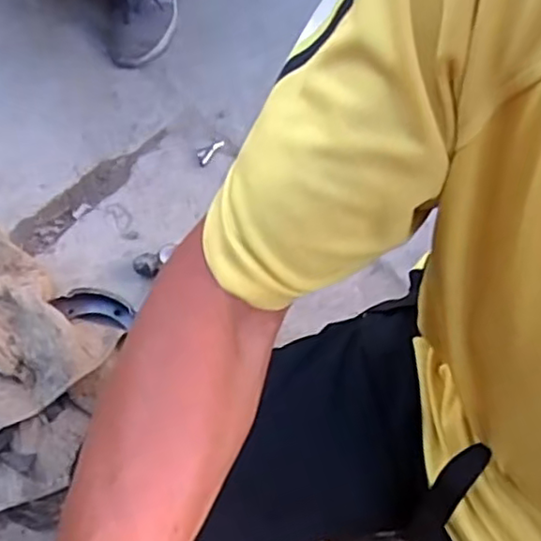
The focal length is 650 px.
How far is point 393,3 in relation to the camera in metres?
0.261

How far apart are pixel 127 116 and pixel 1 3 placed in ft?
1.067

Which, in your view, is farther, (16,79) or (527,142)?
(16,79)

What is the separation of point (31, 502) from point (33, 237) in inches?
15.71

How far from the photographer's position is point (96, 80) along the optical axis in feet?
3.602

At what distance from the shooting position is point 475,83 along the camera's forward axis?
0.851 feet

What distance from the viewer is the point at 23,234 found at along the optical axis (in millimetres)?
1008

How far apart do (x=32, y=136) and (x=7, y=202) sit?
12.0 cm

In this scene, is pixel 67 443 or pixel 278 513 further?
pixel 67 443

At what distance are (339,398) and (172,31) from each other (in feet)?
2.627

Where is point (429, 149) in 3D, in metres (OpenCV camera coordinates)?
(0.066, -0.050, 0.280)

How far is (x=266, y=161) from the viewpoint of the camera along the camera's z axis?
320 mm

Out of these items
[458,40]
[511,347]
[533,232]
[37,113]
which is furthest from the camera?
[37,113]

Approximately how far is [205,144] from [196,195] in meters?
0.094

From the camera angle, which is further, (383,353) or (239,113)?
(239,113)

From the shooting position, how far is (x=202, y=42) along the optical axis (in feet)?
3.721

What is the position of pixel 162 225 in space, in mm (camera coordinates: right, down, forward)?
(-168, -69, 1009)

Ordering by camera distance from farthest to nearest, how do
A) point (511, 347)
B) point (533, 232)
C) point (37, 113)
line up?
1. point (37, 113)
2. point (511, 347)
3. point (533, 232)

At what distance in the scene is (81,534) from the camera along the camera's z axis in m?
0.290

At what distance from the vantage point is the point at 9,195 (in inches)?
40.43

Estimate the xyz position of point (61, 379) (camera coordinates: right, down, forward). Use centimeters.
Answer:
(-28.0, 14.6, 85.4)

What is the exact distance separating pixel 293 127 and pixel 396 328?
1.059 feet

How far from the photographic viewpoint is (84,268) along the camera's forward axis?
3.207ft
